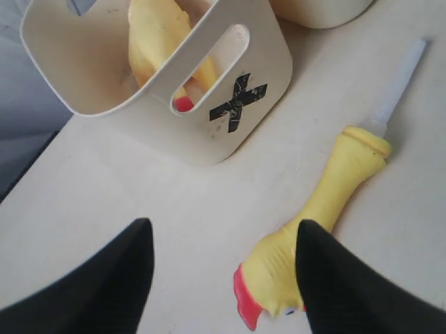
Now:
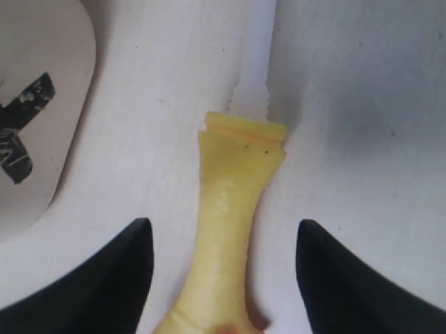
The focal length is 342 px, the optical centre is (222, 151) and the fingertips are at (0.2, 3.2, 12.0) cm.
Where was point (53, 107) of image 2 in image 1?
[260, 103]
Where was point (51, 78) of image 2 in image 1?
[266, 88]
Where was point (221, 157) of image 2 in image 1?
[345, 148]
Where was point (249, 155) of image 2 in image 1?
[363, 151]
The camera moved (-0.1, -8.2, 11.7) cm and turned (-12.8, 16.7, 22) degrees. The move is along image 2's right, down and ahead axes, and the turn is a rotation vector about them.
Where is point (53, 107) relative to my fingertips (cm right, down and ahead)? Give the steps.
Same point in image 1: (260, 103)
Lens distortion: small
Without the rotation = (260, 103) rotated by (12.8, -16.7, -22) degrees = (123, 29)
Shift in y = 29 - 107 = -78 px
Pixels from centre = 29 - 151 = -122 px
Depth = (focal length × move down - pixels from centre × move ahead) / shift = (342 × (-8.2) - (-122) × 11.7) / (-78) = (-2804.4 - (-1427.4)) / (-78) = -1377 / (-78) = 17.7 cm
Right of the camera = (x - centre x) × depth / focal length = (53 - 222) × 17.7 / 342 = -8.7 cm
Down from the camera = (y - centre y) × depth / focal length = (107 - 151) × 17.7 / 342 = -2.3 cm
Offset = (right, down, depth) - fingertips = (-8.7, -2.3, 17.7) - (0.2, 3.2, 12.0) = (-8.9, -5.5, 5.7) cm
Between the fingers? no
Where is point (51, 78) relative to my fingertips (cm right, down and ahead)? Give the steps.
Same point in image 1: (266, 88)
Lens distortion: small
Without the rotation = (266, 88) rotated by (12.8, -16.7, -22) degrees = (122, 10)
Shift in x = 122 - 51 = 71 px
Pixels from centre = 122 - 222 = -100 px
Depth = (focal length × move right - pixels from centre × move ahead) / shift = (342 × (-0.1) - (-100) × 11.7) / 71 = (-34.2 - (-1170)) / 71 = 1135.8 / 71 = 16.0 cm
Right of the camera ≈ -7.9 cm
Down from the camera ≈ -3.4 cm
Offset = (right, down, depth) - fingertips = (-7.9, -3.4, 16.0) - (0.2, 3.2, 12.0) = (-8.1, -6.6, 4.0) cm
Between the fingers? no
